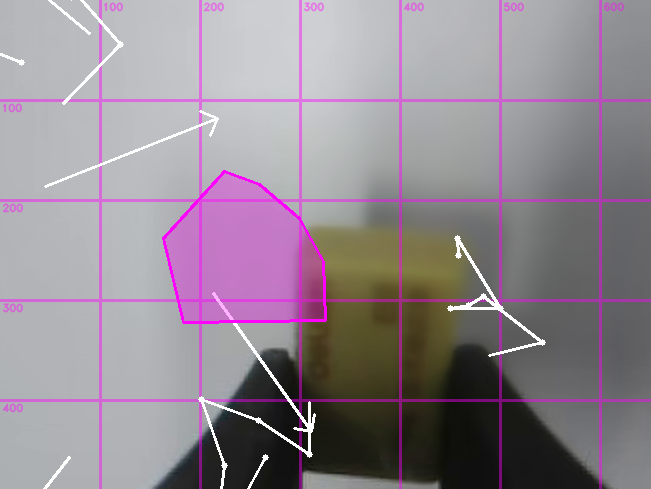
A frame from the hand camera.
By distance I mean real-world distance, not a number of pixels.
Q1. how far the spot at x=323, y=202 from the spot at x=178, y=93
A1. about 27 millimeters

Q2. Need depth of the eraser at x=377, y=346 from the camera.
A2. about 101 millimeters

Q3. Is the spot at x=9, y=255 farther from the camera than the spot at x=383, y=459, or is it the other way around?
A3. the spot at x=9, y=255

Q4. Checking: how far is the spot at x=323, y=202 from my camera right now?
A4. about 126 millimeters

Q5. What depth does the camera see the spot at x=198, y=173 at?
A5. about 127 millimeters

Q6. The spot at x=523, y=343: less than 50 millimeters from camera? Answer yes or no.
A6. no

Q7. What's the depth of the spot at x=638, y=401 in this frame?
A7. about 133 millimeters

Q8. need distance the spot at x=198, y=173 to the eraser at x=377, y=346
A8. about 44 millimeters

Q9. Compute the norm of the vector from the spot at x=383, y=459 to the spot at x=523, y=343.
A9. about 36 millimeters

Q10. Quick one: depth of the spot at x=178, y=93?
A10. about 122 millimeters

